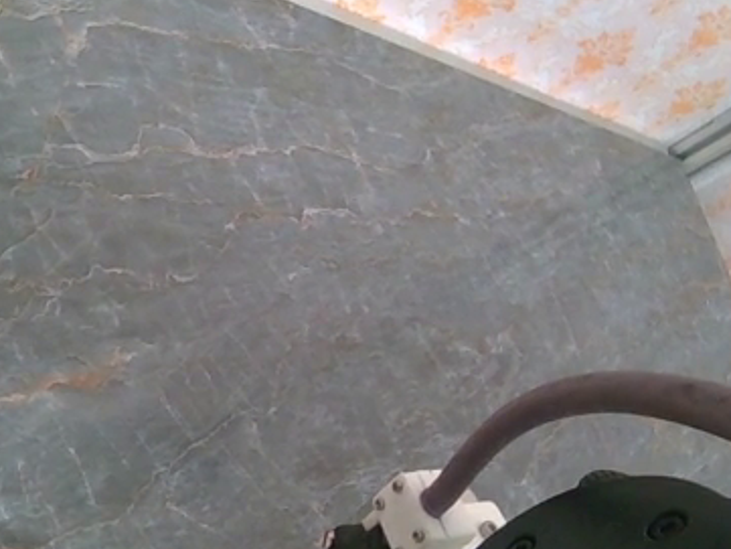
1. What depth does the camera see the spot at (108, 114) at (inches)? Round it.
Maybe 14 inches.
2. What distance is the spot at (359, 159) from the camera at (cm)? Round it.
It's roughly 46 centimeters from the lens.
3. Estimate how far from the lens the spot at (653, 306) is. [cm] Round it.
It's 61 centimeters away.
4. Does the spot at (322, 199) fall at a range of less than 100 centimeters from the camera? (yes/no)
yes
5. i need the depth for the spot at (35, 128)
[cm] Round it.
32 centimeters, roughly.
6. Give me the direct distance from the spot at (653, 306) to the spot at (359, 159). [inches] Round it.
approx 11 inches
